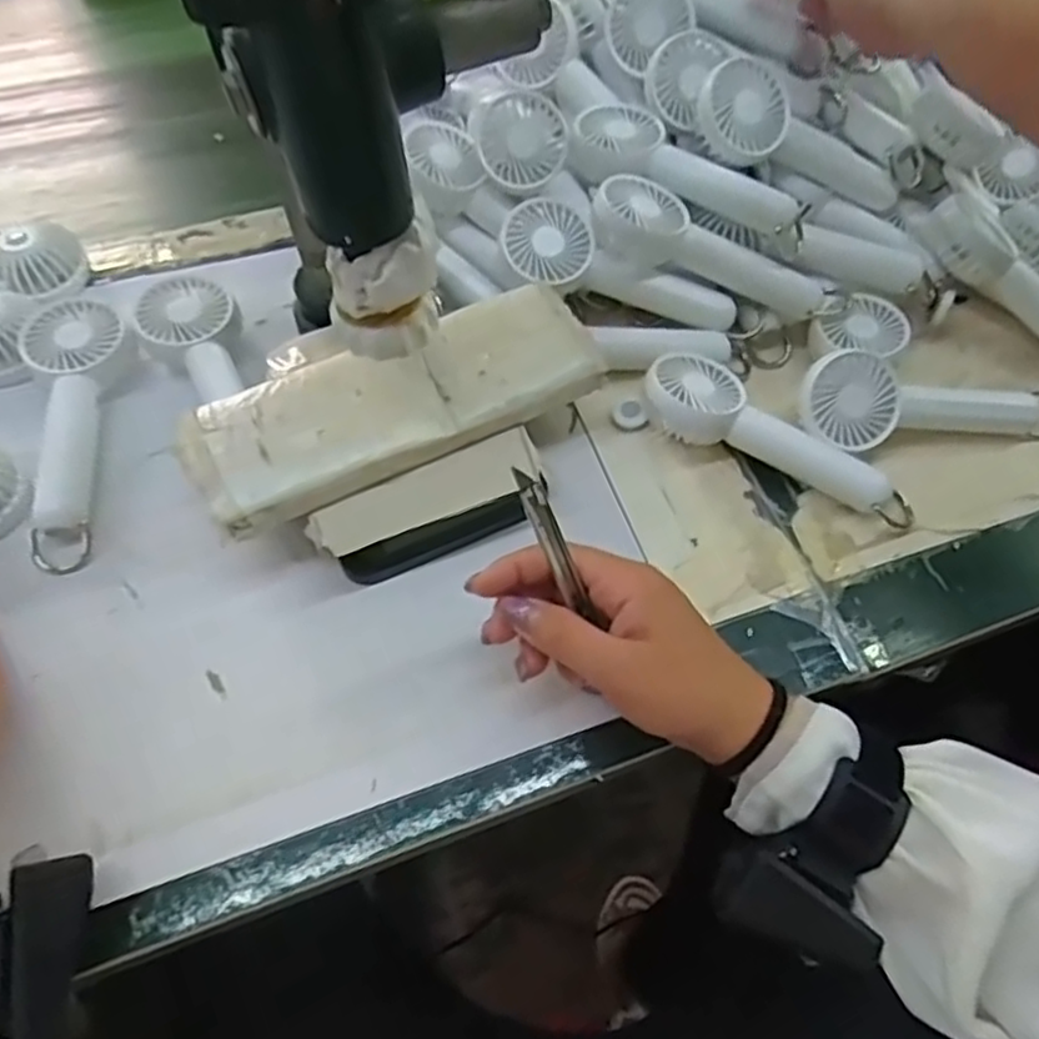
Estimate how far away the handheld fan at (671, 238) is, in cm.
50.4
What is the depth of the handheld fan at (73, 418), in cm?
45.5
